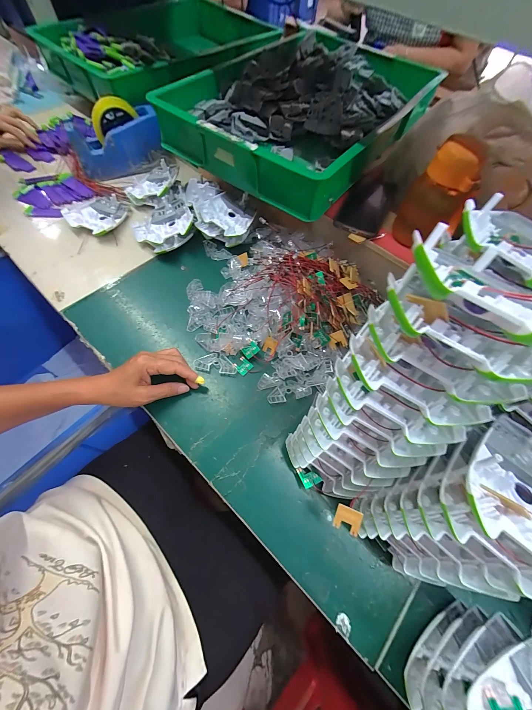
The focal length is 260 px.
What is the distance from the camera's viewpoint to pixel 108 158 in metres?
0.598

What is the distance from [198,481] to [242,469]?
0.184 meters

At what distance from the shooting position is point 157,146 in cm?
59.5

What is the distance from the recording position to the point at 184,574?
434 mm

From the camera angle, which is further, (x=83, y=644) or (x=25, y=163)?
(x=25, y=163)

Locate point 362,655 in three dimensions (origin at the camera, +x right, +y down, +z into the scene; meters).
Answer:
(0.101, 0.316, 0.273)

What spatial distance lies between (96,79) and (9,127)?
241mm

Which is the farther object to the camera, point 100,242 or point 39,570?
point 100,242

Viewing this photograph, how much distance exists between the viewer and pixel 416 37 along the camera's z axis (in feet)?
2.717

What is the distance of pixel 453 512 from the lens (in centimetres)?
20.2

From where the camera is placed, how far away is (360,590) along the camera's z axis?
299mm

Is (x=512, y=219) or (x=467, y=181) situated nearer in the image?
(x=512, y=219)

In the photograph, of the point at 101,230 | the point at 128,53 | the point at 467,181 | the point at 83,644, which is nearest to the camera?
the point at 83,644

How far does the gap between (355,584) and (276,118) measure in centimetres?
80.3

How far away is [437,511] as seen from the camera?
0.221 m

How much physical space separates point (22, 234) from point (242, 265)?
1.470 ft

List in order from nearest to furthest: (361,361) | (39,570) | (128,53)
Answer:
(361,361) → (39,570) → (128,53)

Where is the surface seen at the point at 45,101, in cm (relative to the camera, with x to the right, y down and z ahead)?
(-66.7, -76.5, 78.4)

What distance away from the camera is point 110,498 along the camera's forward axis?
41.6 cm

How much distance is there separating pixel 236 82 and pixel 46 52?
0.683 meters

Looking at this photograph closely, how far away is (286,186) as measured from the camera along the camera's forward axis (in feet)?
1.343

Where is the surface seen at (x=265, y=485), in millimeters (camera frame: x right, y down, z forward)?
(0, 173, 344)

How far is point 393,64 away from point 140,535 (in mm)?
1090
